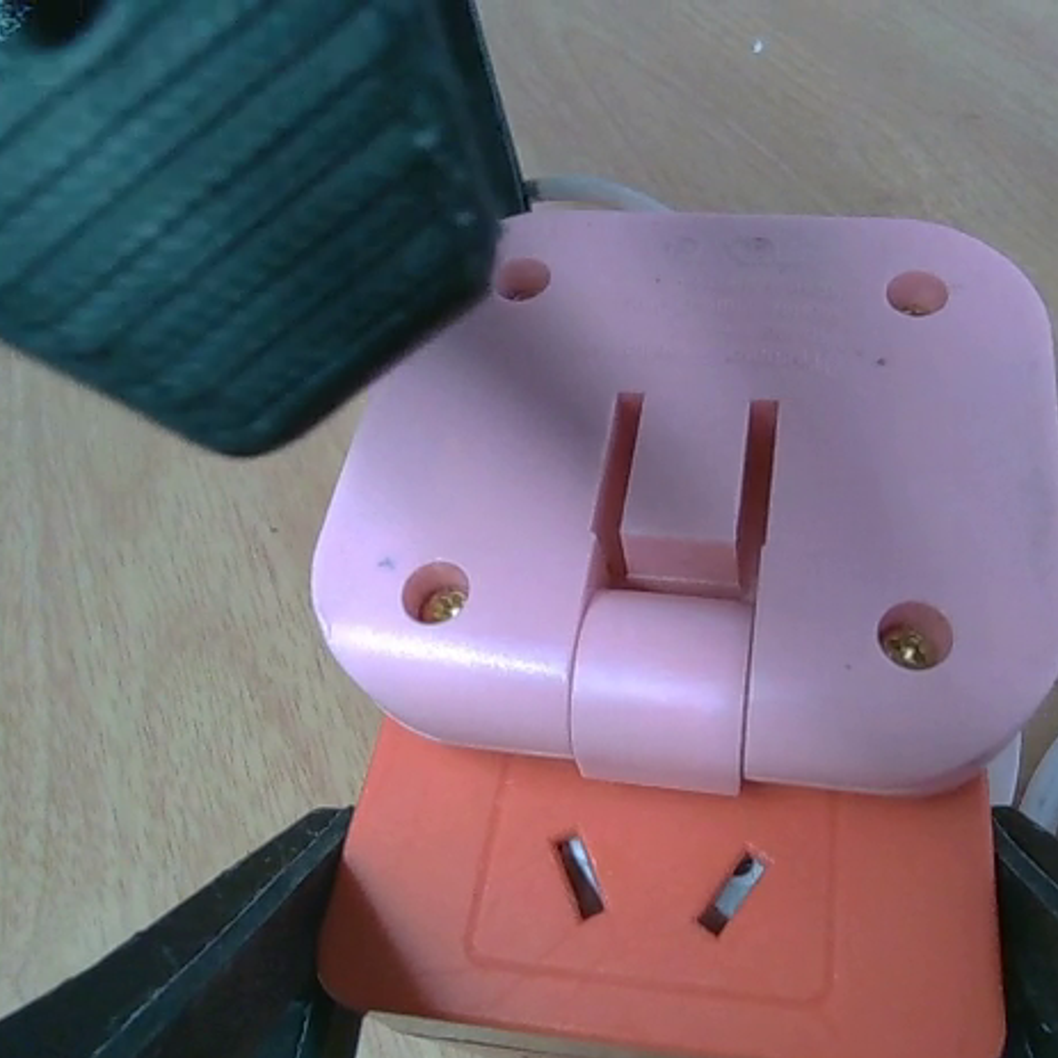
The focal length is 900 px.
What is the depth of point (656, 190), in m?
0.294
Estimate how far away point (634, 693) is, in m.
0.072
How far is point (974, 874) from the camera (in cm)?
7.5
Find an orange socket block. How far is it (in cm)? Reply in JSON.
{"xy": [519, 896], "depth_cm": 7.7}
